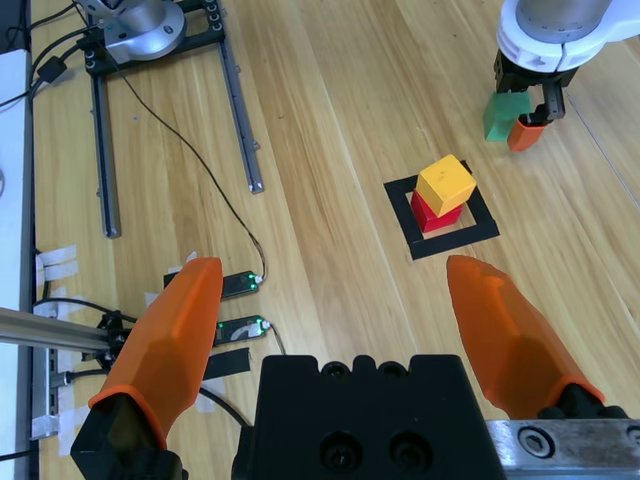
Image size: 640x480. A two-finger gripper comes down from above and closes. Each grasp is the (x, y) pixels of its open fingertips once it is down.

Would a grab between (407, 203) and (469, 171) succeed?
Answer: Yes

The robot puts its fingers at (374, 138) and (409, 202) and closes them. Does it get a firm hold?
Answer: No

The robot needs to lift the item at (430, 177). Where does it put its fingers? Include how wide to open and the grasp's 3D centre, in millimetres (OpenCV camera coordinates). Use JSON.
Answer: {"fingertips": [[405, 181], [479, 207]], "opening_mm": 79, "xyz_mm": [127, -56, 407]}

